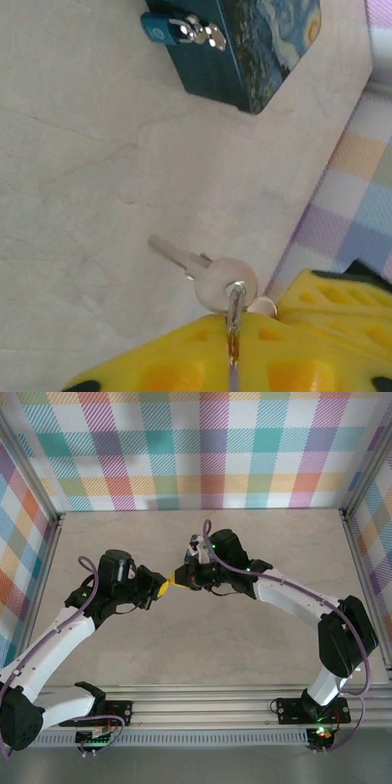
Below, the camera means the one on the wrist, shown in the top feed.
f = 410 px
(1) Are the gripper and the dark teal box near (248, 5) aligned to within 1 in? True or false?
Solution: false
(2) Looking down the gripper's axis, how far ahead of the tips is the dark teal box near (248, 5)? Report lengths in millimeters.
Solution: 242
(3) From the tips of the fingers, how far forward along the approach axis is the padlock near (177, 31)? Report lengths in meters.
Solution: 0.250
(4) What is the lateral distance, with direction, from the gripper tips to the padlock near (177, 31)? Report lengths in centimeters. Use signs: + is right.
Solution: -3.9
